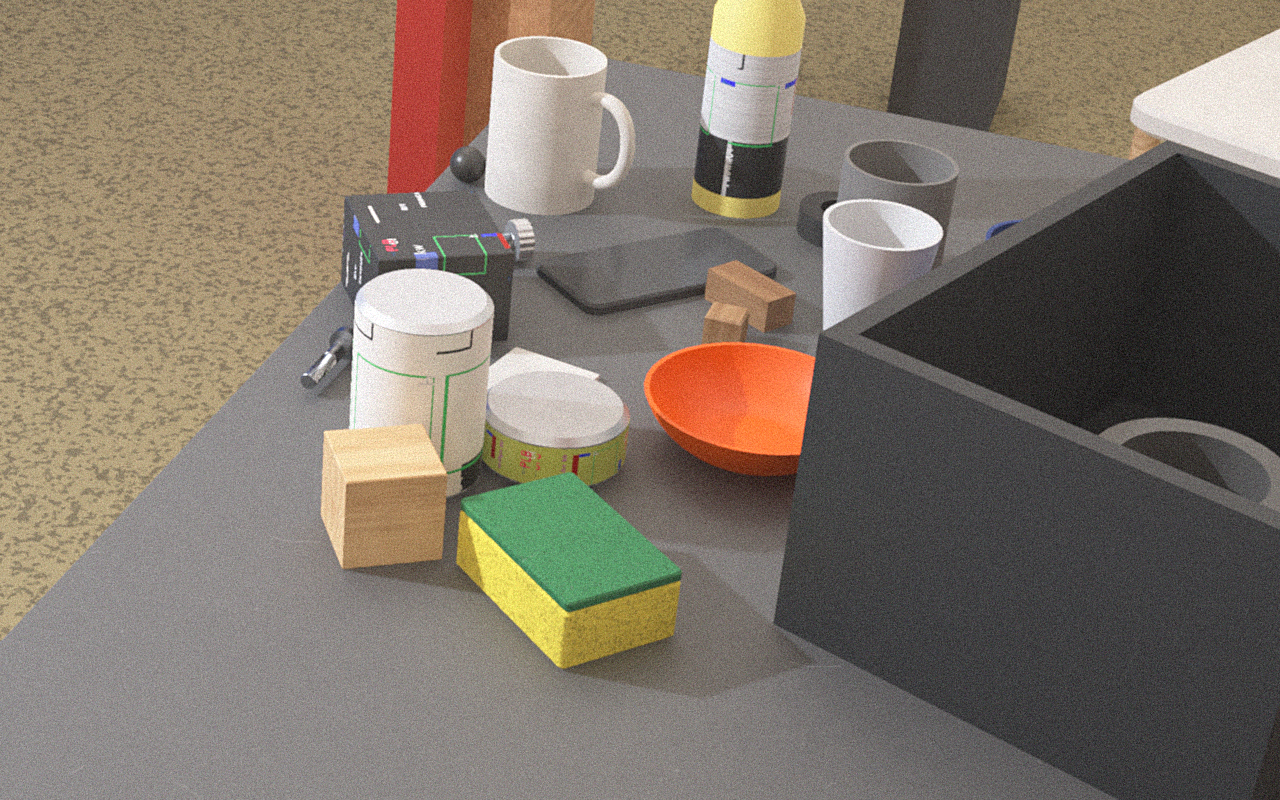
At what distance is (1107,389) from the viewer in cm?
140.5

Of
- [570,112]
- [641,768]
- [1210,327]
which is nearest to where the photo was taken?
[641,768]

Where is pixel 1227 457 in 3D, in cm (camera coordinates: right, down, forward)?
(29.7, 2.9, 114.8)

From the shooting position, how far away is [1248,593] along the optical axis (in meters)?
0.993

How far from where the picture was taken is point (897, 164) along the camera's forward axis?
5.094ft

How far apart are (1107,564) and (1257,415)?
383 millimetres

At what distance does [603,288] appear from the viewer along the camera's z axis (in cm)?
147.9

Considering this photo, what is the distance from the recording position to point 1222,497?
0.992 m

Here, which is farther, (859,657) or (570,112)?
(570,112)

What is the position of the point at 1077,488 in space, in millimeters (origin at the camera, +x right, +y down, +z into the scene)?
(199, 40, 1030)

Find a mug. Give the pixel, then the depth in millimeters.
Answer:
[551, 126], 1558 millimeters

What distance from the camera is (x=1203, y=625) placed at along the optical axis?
3.322 feet

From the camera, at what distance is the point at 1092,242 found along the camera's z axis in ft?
4.246

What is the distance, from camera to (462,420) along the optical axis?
1.223 meters

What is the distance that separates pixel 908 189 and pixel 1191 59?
2628 mm

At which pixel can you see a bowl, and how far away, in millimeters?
(734, 404), 1363 millimeters

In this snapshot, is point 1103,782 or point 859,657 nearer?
point 1103,782

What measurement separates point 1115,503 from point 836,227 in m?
0.473

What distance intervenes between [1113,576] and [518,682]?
0.290 m
